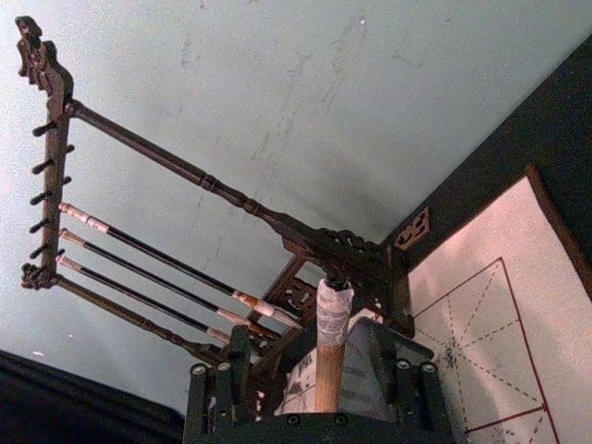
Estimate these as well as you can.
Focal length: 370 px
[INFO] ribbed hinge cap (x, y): Not in this picture
